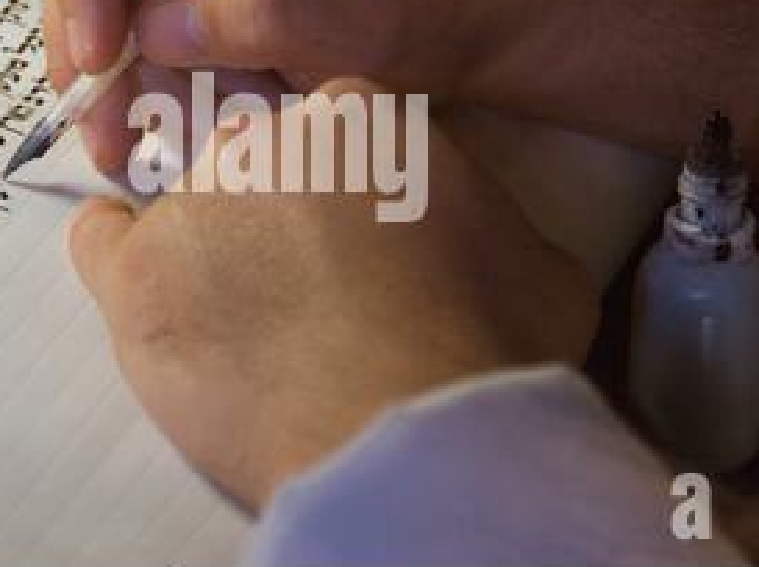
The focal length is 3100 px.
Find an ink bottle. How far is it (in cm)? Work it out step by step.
Location: (704, 315)
Endpoints: (699, 468), (715, 115)
Size in pixels = √((715 − 699)² + (468 − 115)²) = 353 px
Real size ≈ 8.4 cm
Depth = focal length × real size ÷ size in pixels = 3100 × 8.4 ÷ 353 = 73.8 cm
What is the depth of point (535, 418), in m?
0.669
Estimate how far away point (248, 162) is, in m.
0.749
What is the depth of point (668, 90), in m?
0.804
